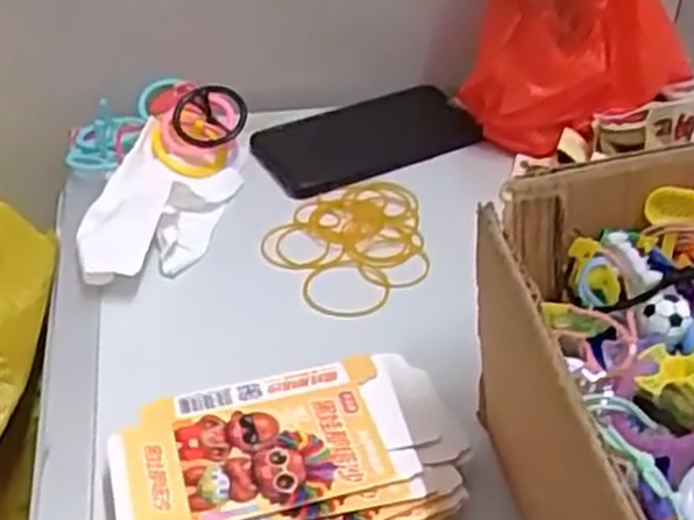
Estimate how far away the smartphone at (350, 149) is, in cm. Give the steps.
Edges: (266, 170), (465, 111)
Real size across the view ≈ 15.0 cm
Size in the image = √((465 − 266)² + (170 − 111)²) = 208 px
Focal length ≈ 890 px
Distance = focal length × real size ÷ size in the image = 890 × 15.0 ÷ 208 = 64.2 cm
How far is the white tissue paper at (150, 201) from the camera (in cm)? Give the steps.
Edges: (167, 122), (83, 280)
Real size across the view ≈ 11.4 cm
Size in the image = √((167 − 83)² + (280 − 122)²) = 179 px
Distance = focal length × real size ÷ size in the image = 890 × 11.4 ÷ 179 = 56.7 cm
